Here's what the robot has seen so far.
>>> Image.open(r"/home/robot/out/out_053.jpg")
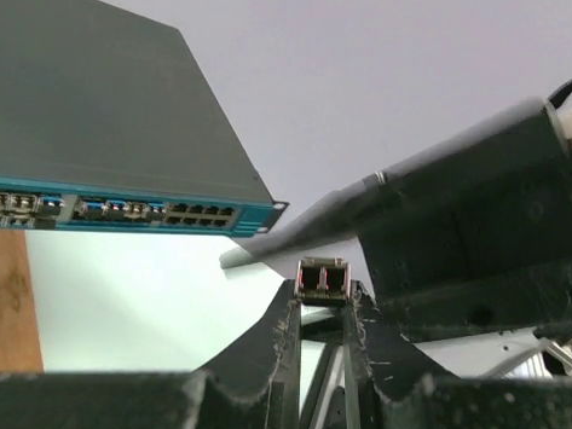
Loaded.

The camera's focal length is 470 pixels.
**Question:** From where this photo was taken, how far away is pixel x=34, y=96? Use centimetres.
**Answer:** approximately 35.3 centimetres

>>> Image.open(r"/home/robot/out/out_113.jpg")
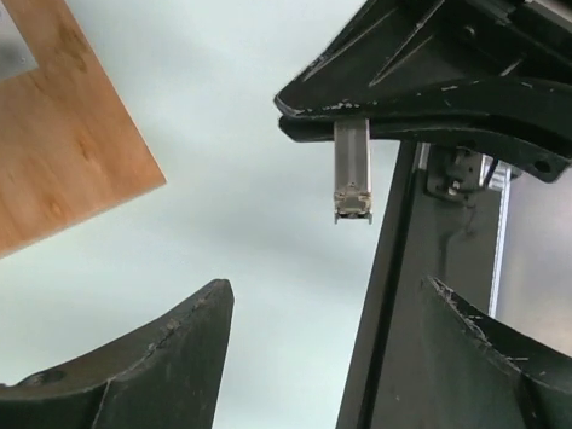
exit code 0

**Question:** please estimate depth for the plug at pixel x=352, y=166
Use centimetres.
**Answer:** approximately 18.2 centimetres

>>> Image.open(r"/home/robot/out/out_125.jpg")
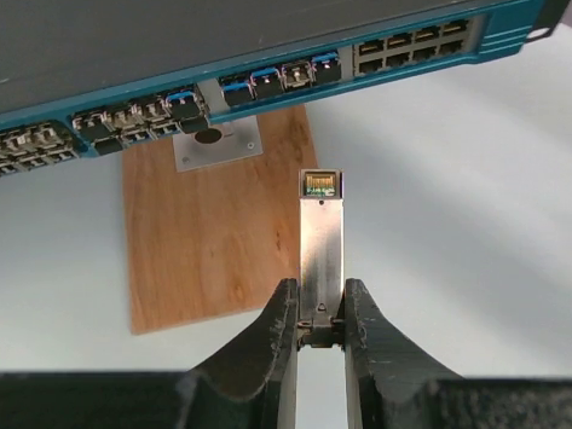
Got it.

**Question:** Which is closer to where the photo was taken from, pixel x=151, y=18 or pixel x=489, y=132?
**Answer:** pixel x=151, y=18

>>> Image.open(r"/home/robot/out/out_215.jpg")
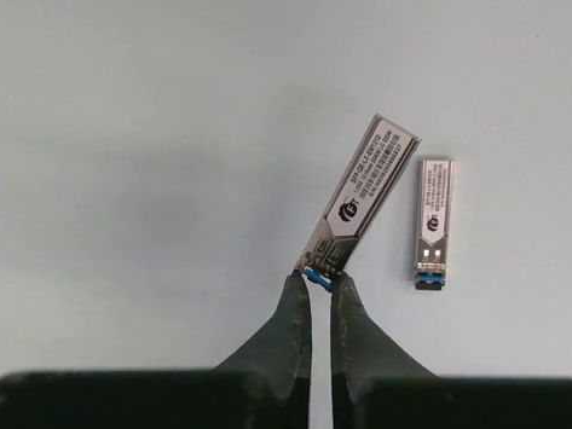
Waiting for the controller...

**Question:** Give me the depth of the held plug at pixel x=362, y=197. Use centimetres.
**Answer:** approximately 12.9 centimetres

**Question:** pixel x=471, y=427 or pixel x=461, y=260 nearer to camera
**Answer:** pixel x=471, y=427

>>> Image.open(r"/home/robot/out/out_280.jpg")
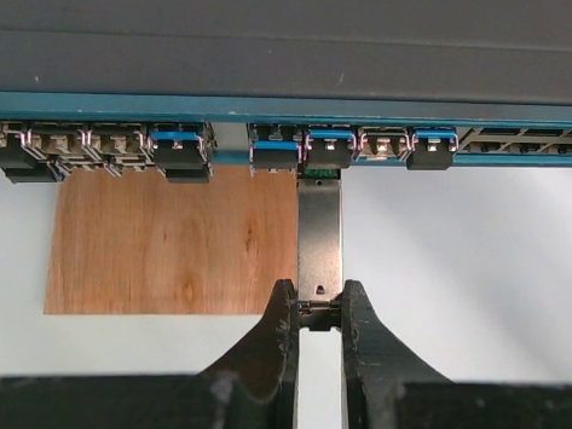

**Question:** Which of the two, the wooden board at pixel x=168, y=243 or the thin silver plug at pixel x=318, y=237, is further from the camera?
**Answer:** the wooden board

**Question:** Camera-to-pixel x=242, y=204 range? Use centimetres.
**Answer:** approximately 42.3 centimetres

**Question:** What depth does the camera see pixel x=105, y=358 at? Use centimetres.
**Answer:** approximately 39.2 centimetres

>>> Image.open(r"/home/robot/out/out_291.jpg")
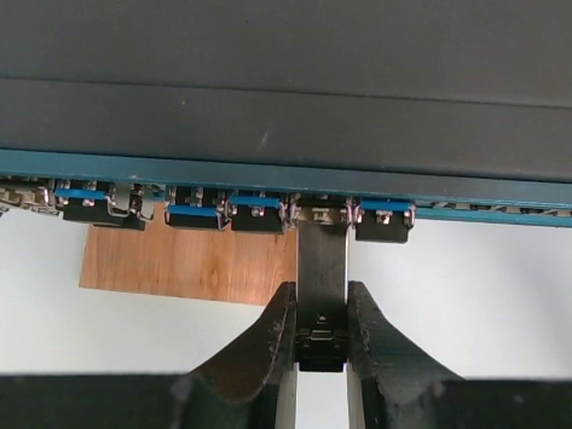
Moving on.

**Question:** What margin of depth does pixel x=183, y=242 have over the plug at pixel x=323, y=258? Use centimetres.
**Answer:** approximately 27.4 centimetres

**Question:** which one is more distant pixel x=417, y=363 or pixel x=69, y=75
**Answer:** pixel x=69, y=75

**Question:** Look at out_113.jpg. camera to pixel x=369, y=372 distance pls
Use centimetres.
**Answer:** approximately 49.1 centimetres

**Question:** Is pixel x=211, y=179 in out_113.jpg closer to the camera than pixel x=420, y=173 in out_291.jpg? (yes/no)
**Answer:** no

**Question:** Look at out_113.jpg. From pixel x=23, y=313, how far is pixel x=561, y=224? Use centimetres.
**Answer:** approximately 62.7 centimetres

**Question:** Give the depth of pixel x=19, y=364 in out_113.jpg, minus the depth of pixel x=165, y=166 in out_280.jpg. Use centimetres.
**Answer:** 31.0 centimetres

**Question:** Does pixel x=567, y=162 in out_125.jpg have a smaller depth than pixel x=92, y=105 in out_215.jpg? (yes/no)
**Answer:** no

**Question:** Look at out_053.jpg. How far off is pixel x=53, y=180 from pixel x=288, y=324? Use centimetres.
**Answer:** approximately 24.9 centimetres

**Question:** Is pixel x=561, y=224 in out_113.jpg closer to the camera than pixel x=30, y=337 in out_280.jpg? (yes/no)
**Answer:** no

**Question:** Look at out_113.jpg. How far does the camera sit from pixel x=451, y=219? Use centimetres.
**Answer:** approximately 56.2 centimetres

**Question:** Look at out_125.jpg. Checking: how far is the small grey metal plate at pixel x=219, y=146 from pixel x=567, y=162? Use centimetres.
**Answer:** approximately 39.2 centimetres

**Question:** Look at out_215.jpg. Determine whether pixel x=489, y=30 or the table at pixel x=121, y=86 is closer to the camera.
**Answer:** pixel x=489, y=30

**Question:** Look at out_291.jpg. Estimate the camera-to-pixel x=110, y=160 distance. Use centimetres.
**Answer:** approximately 10.3 centimetres

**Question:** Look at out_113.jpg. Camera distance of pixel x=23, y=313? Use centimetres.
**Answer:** approximately 45.4 centimetres

